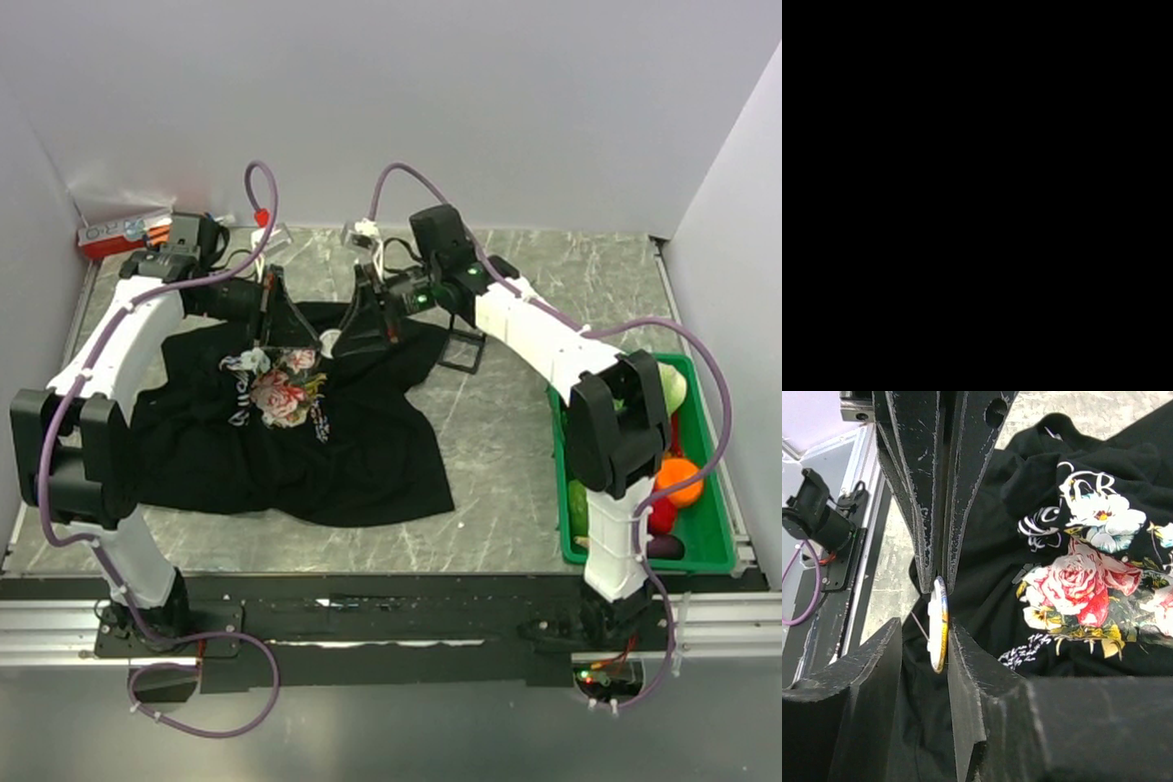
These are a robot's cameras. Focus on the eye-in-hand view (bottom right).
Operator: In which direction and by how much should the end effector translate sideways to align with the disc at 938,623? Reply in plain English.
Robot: Estimate: 0.3 inches right.
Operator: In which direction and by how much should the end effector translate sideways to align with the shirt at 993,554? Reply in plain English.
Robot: Estimate: 3.0 inches right.
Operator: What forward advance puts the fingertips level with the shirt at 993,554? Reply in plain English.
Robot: 7.7 inches more.
